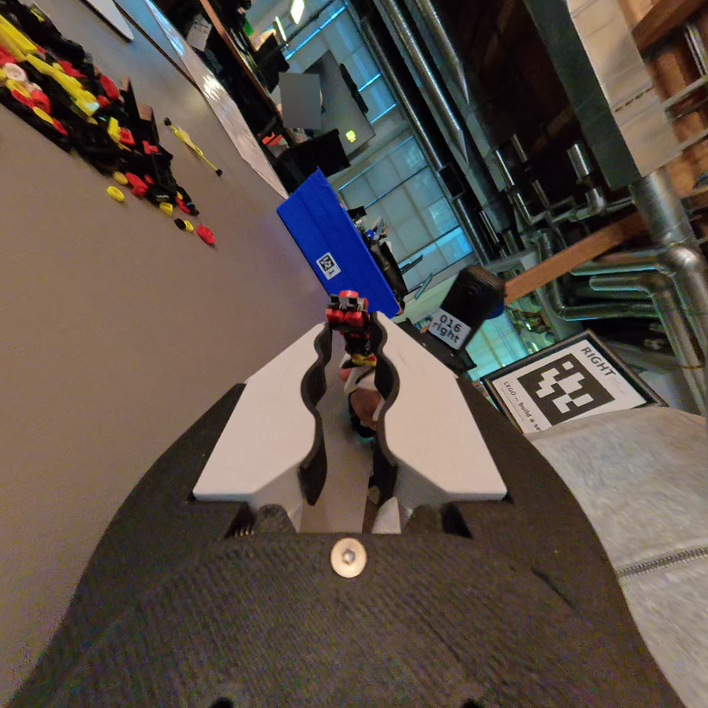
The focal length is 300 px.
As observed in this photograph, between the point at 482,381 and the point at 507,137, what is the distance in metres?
4.60

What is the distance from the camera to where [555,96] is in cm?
311.2

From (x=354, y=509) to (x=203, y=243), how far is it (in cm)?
25.0

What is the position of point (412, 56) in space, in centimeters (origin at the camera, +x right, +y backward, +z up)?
(88.0, -453.3, 448.9)

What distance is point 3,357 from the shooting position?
3.68 inches

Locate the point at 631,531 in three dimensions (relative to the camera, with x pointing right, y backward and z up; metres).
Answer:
(0.209, -0.226, -0.134)

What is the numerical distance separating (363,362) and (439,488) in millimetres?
107

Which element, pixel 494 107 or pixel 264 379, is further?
pixel 494 107

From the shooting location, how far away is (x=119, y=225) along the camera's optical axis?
0.555 ft

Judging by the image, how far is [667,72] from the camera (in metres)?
2.28

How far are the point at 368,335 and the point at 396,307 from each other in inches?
16.78

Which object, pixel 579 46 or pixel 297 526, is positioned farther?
pixel 579 46

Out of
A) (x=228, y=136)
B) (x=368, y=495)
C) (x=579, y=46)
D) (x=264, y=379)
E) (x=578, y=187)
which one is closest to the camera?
(x=264, y=379)

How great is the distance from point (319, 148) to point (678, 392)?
3566 millimetres

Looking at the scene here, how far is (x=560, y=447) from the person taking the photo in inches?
12.76

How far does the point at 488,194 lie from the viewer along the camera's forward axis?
4828mm

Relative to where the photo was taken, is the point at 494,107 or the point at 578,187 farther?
the point at 494,107

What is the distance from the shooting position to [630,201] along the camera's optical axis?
2446mm

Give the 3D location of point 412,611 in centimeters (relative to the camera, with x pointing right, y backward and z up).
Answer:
(0.9, -4.4, -3.8)

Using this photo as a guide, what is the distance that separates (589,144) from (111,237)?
3.28 meters

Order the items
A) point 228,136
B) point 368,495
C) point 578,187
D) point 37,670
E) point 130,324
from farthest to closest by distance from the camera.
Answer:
point 578,187 > point 228,136 > point 368,495 > point 130,324 > point 37,670

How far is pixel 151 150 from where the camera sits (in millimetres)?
217

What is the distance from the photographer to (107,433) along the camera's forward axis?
4.29 inches
